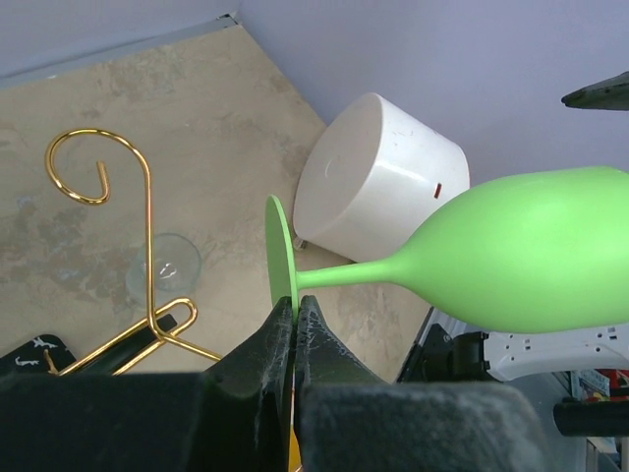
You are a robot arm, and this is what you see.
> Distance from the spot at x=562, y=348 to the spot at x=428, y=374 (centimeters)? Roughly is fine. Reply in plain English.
Looks like 23 cm.
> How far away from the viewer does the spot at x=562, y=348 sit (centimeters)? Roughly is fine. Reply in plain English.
Roughly 51 cm from the viewpoint.
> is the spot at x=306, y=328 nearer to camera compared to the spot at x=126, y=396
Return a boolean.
false
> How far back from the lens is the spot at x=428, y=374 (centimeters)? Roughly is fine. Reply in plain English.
68 cm or so.
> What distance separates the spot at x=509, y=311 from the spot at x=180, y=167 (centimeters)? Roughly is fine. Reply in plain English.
About 54 cm.
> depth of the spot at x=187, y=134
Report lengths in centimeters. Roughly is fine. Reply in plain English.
Approximately 62 cm.
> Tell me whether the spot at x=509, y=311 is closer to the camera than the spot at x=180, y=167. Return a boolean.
true
